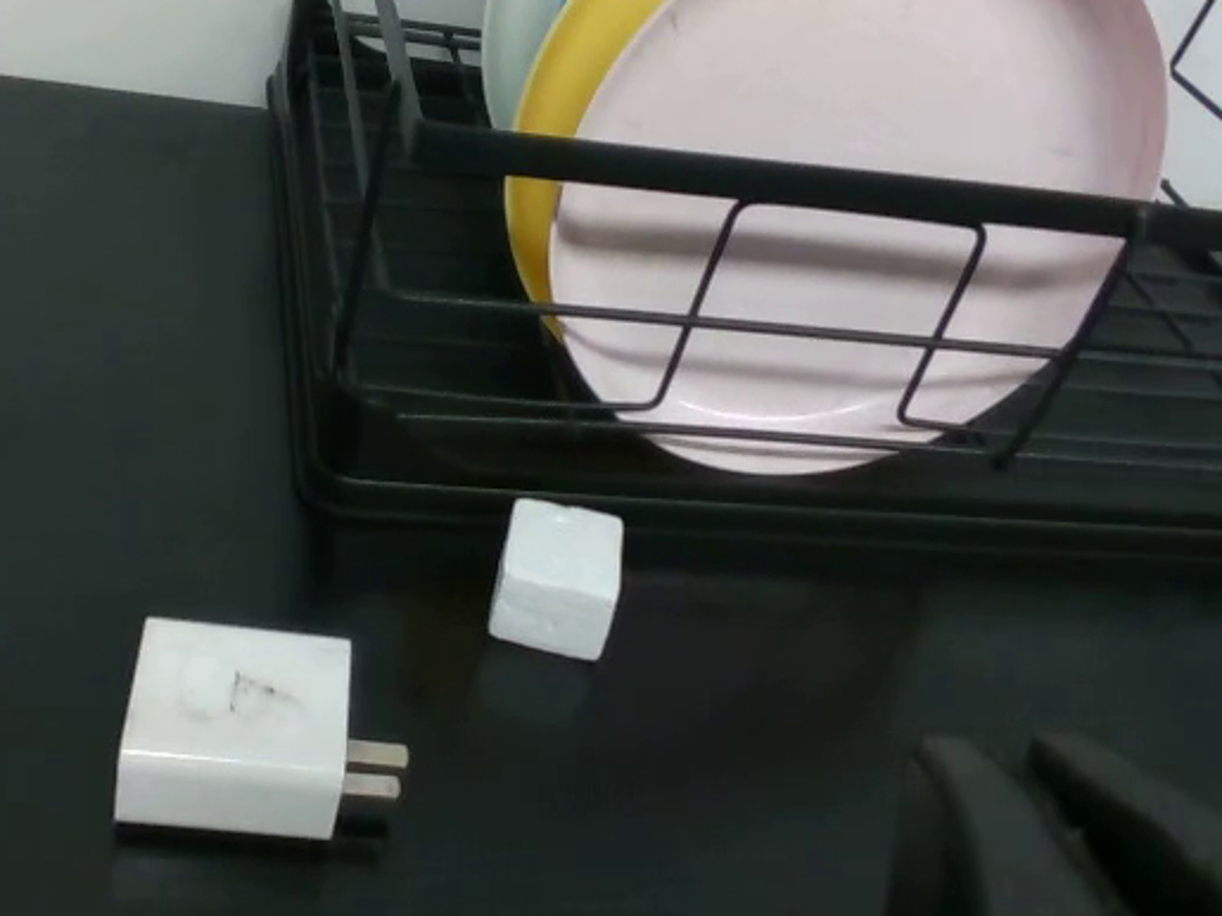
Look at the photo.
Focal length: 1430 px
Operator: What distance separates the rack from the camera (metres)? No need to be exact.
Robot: 0.49m
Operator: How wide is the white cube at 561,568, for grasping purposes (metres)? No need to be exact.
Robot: 0.03m
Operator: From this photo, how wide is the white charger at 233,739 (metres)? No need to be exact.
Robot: 0.07m
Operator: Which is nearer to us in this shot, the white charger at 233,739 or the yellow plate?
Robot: the white charger
